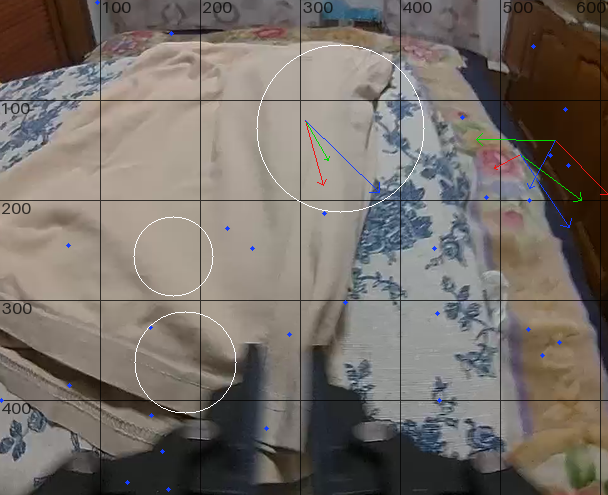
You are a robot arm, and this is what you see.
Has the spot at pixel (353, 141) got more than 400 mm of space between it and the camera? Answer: No.
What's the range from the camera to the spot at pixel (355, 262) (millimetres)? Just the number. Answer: 186
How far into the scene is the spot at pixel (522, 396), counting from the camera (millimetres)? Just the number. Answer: 390
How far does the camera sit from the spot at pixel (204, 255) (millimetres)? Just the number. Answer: 163
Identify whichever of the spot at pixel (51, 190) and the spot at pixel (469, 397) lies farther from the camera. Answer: spot at pixel (51, 190)
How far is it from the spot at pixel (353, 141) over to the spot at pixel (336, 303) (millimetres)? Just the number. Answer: 123
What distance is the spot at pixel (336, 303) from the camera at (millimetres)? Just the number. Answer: 150
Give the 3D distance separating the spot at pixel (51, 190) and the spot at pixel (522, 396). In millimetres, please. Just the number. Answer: 509
